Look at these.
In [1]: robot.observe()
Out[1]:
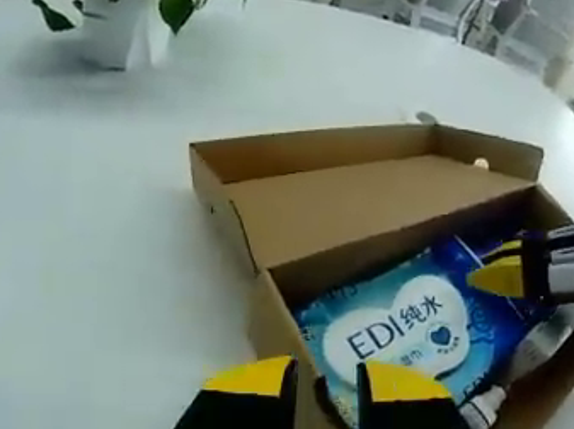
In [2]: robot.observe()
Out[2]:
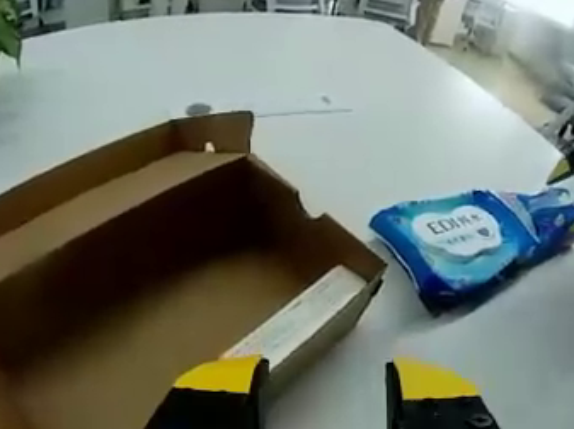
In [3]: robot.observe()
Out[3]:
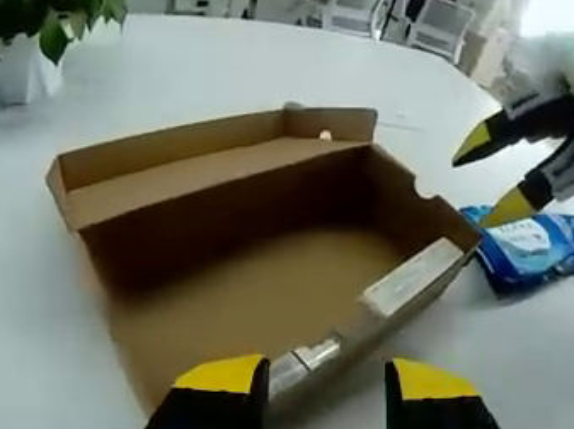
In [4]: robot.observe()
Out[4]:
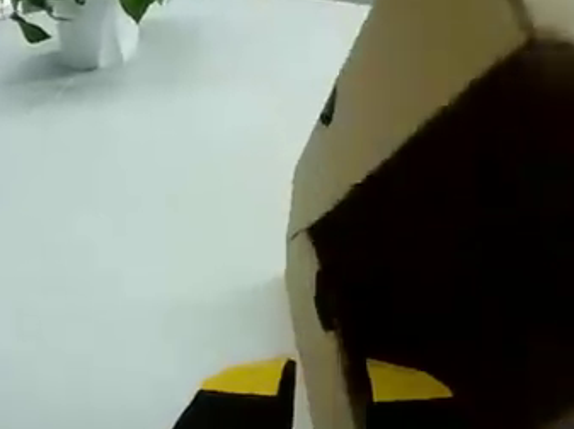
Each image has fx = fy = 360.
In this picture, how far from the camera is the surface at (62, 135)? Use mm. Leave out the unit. 350
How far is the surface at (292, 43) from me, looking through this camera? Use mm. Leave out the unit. 589
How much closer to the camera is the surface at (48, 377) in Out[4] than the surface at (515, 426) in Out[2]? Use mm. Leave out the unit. 51
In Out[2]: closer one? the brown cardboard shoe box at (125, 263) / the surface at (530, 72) brown cardboard shoe box at (125, 263)
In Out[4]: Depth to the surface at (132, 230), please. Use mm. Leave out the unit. 268
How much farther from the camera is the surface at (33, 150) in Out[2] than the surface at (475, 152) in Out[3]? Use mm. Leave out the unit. 138
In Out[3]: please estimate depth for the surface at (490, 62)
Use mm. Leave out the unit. 3015
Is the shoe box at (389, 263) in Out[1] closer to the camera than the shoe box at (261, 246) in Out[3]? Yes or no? yes
